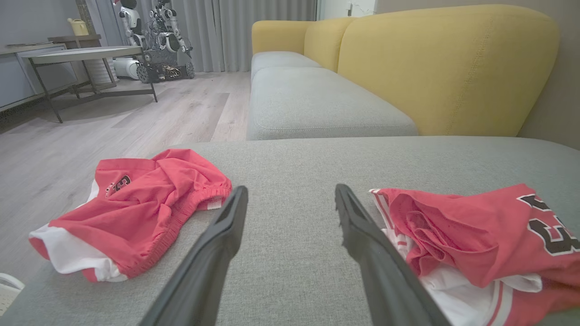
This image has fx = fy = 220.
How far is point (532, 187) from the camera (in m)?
0.338
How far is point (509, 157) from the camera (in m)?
0.427
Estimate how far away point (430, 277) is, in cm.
20.4
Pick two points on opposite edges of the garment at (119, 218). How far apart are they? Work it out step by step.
Actual size: about 21.6 cm
Edge pixels: (59, 271), (195, 153)
Apparent size = sqrt((195 - 59)^2 + (271 - 153)^2) = 180 px
